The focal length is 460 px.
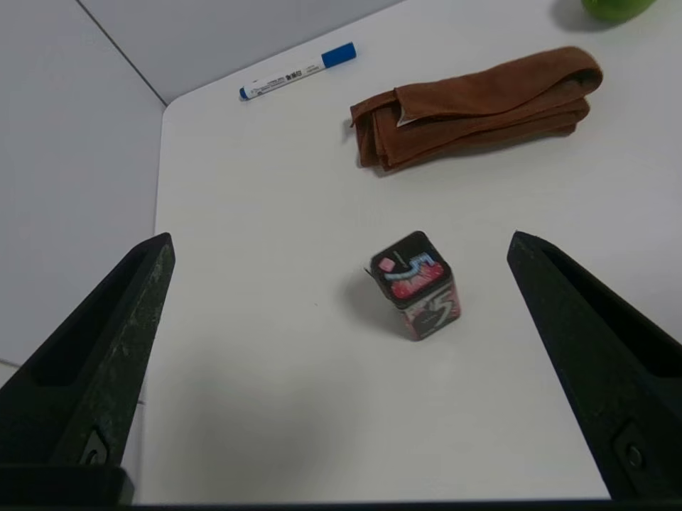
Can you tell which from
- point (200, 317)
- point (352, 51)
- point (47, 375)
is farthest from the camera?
point (352, 51)

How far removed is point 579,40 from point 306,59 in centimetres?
28.1

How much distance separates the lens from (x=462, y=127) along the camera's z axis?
1.273ft

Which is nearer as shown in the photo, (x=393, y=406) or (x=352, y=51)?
(x=393, y=406)

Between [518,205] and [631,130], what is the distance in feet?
0.35

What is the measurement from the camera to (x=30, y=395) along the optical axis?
0.07 meters

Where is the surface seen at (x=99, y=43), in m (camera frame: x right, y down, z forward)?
(-0.274, -0.241, 0.494)

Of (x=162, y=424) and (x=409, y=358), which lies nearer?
(x=409, y=358)

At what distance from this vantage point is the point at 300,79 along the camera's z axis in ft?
1.78

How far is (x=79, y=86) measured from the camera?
1.458 feet

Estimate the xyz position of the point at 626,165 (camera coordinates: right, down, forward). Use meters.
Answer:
(0.220, -0.070, 0.372)

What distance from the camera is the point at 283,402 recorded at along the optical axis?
37.2cm

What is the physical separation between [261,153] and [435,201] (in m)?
0.21

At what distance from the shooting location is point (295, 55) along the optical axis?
56.2 centimetres

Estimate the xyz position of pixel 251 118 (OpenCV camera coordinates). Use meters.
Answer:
(-0.107, -0.163, 0.539)

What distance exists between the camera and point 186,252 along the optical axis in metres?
0.48

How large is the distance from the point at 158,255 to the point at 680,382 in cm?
10.3

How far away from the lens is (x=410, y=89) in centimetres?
41.7

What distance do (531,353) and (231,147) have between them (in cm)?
38.3

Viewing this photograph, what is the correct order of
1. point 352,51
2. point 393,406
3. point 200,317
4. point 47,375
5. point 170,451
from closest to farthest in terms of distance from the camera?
point 47,375, point 393,406, point 170,451, point 200,317, point 352,51

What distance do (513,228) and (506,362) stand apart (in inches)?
4.25

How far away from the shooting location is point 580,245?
35.5cm

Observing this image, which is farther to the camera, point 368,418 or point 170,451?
point 170,451
